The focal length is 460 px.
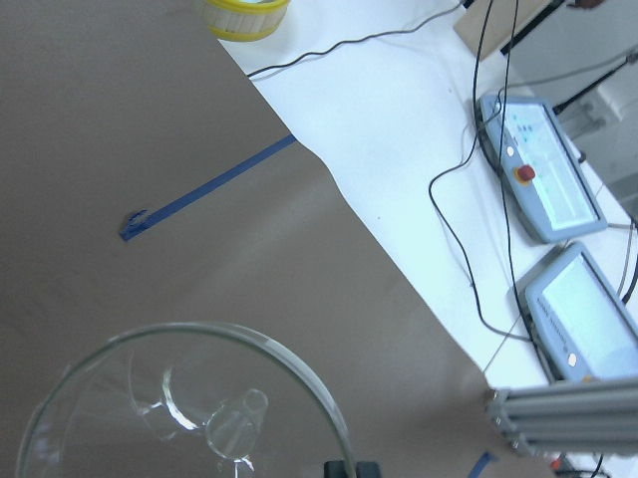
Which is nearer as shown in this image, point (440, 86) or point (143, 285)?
point (143, 285)

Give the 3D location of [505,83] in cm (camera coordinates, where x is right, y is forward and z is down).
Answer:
(37.7, 93.2, -31.9)

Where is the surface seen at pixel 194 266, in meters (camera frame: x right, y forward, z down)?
(-0.112, 0.418, 0.023)

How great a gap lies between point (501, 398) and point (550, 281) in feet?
1.05

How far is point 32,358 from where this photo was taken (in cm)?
33.8

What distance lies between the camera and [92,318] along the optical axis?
1.199 ft

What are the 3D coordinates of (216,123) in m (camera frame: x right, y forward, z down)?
(-0.107, 0.483, -0.122)

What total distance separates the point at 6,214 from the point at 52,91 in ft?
0.42

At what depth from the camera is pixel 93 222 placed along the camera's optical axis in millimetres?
393

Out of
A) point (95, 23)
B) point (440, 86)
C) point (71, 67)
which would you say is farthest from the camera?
point (440, 86)

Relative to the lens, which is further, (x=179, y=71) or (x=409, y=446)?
(x=179, y=71)

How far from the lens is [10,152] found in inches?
15.09

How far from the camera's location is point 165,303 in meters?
0.40

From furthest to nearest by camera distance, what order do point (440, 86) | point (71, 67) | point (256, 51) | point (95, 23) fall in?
point (440, 86) > point (256, 51) > point (95, 23) > point (71, 67)

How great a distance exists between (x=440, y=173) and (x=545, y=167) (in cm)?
23.1

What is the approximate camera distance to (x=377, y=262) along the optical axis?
1.671 feet

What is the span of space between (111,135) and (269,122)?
16.6 centimetres

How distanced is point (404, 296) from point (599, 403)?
0.667 feet

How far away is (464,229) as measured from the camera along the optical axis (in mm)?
735

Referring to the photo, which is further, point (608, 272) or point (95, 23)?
point (608, 272)

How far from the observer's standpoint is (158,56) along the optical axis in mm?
481

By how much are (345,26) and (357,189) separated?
0.32m

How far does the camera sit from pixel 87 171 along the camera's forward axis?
40.6 centimetres
